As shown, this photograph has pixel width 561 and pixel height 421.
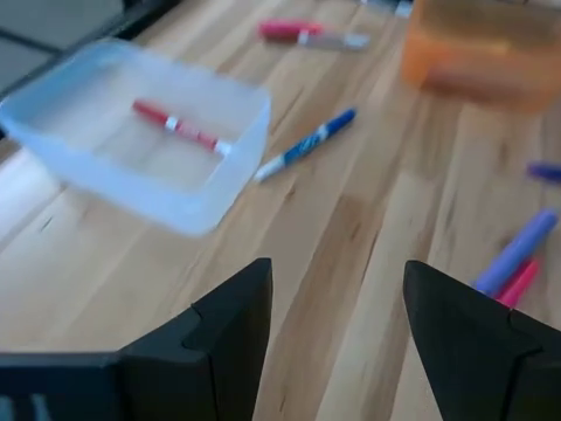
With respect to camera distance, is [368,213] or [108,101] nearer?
[368,213]

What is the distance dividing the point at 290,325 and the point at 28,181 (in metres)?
0.265

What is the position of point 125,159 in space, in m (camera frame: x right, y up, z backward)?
(-0.143, 0.047, -0.364)

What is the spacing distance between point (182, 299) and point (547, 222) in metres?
0.306

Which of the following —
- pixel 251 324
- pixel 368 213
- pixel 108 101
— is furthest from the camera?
pixel 108 101

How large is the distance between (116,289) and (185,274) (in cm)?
5.0

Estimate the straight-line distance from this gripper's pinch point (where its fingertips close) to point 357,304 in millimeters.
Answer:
183

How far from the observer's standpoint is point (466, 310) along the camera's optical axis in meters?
0.072

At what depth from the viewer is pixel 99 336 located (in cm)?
26.8

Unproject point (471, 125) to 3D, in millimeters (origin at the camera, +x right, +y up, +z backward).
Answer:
(211, 94, -402)

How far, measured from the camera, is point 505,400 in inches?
2.34

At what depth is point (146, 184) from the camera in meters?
0.269

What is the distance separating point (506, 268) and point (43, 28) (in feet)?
8.151

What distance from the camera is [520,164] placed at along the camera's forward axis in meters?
0.366

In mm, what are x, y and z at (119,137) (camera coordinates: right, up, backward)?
(-155, 71, -381)

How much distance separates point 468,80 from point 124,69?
365 mm

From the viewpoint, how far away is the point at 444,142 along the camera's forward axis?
386 mm

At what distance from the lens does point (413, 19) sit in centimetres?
42.5

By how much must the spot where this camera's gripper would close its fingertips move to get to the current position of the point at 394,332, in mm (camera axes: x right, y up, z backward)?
(63, -68, -158)

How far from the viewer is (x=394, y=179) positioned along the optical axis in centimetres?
35.4

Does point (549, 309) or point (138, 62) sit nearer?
point (549, 309)

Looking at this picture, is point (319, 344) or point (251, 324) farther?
point (319, 344)

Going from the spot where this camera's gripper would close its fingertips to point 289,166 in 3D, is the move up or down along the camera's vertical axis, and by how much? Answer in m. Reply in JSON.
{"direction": "up", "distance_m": 0.062}

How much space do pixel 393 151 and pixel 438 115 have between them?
8.6 cm

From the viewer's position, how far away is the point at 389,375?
24.9 cm

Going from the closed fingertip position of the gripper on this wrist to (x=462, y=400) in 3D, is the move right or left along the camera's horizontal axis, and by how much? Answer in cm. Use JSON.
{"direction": "right", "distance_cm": 1.7}

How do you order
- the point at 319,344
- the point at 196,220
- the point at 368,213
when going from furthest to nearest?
the point at 368,213 → the point at 196,220 → the point at 319,344
